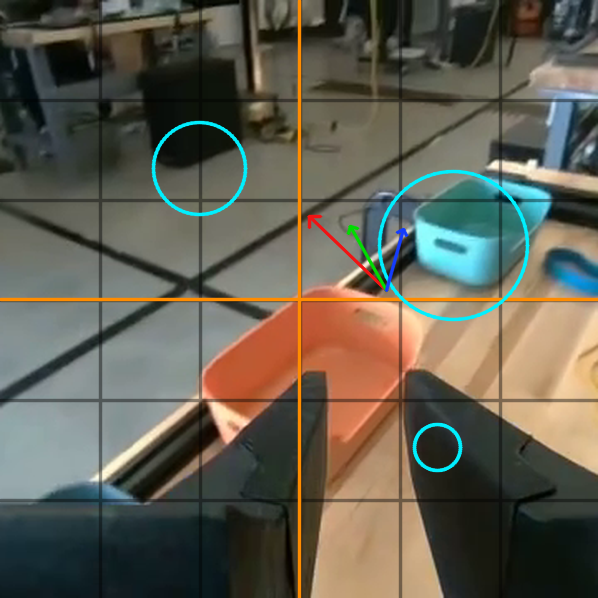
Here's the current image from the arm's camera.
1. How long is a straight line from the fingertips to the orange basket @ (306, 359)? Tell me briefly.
Around 0.330 m, I'd say.
